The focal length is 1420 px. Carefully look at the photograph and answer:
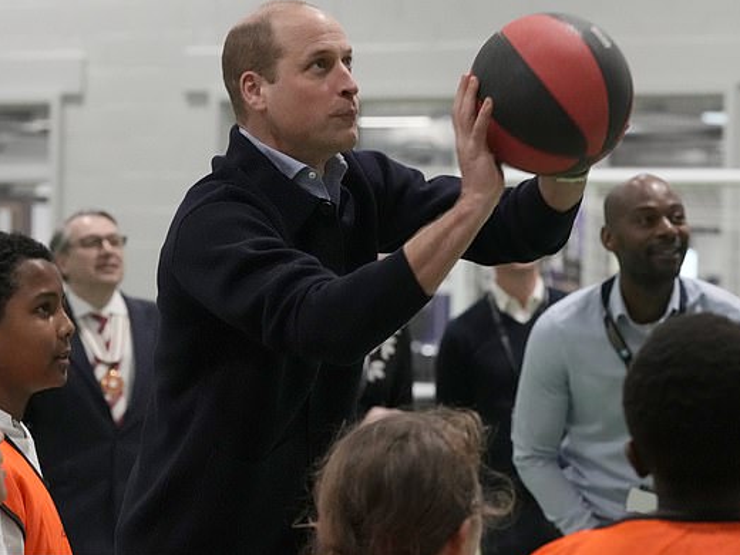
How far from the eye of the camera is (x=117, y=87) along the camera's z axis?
8266mm

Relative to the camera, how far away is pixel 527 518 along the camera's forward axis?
4851mm

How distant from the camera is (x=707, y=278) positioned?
22.4 ft

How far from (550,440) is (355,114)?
1.93 m

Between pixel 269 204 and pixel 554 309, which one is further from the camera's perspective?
pixel 554 309

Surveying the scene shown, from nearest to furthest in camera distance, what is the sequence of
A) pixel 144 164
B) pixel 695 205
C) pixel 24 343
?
pixel 24 343 < pixel 695 205 < pixel 144 164

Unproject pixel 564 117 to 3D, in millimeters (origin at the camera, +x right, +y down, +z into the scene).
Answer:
(336, -277, 2459)

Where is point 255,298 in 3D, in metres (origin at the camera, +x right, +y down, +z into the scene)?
(-0.19, 0.03, 2.40)

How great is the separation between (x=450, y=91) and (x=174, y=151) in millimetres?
1625

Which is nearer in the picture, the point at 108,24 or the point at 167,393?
the point at 167,393

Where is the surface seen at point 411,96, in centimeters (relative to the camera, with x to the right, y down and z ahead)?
(23, -100, 784)

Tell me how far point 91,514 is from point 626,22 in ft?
14.0

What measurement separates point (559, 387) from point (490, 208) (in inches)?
81.4

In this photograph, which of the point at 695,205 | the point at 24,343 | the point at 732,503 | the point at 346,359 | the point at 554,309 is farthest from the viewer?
the point at 695,205

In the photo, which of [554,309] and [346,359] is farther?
[554,309]

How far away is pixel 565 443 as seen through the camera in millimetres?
4429

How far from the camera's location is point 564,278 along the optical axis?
242 inches

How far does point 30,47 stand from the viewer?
8430 mm

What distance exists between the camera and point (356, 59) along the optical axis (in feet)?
25.7

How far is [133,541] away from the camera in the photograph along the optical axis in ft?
8.89

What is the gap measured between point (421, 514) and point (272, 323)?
54 centimetres

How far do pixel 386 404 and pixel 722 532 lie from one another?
342 centimetres

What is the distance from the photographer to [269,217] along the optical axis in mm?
2637
